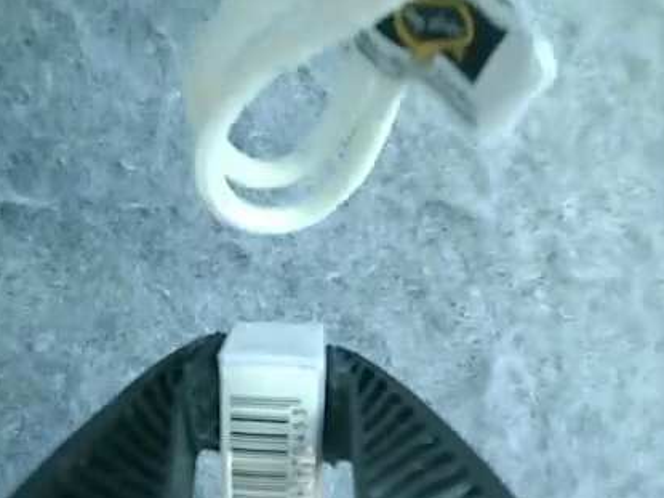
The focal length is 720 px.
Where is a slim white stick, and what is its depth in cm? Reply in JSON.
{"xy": [268, 466], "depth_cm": 11.6}
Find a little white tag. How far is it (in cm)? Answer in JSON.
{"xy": [458, 42], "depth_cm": 9.8}
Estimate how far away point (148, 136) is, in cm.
18.8
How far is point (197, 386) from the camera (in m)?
0.115
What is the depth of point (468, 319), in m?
0.205
